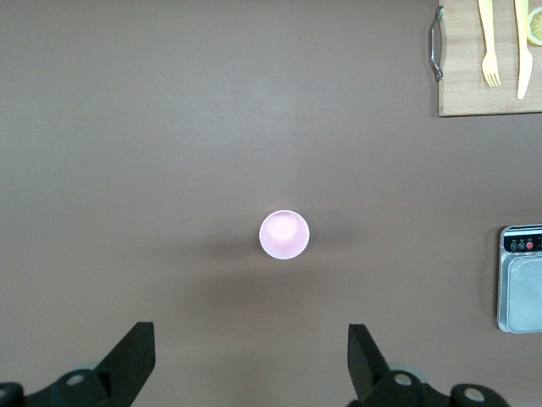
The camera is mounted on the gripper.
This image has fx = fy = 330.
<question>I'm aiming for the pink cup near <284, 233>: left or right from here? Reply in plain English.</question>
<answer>Relative to the gripper, the pink cup near <284, 233> is on the right.</answer>
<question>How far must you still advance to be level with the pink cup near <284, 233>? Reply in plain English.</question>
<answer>To be level with the pink cup near <284, 233>, the gripper must still advance 0.401 meters.</answer>
